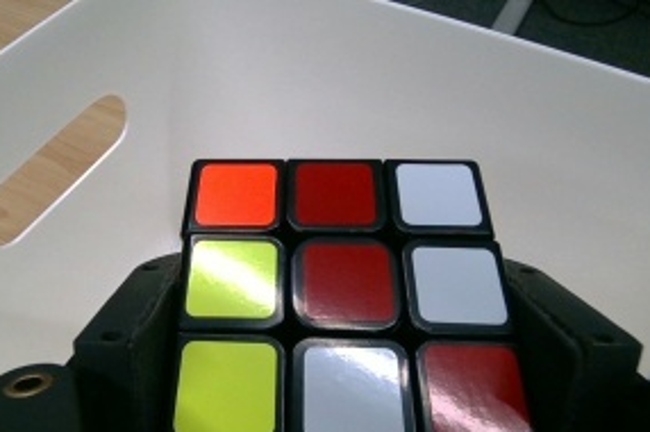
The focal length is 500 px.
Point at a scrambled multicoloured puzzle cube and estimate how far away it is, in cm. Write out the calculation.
Pixel: (348, 389)
Opposite edges: (180, 335), (510, 335)
Size in the image = 510 - 180 = 330 px
Physical size ≈ 5.7 cm
Distance = focal length · physical size / size in the image = 500 · 5.7 / 330 = 8.6 cm
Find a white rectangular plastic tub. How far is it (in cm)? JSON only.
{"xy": [628, 164], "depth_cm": 16.7}
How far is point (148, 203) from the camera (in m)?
0.26
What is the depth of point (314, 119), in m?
0.23
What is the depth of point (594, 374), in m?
0.07
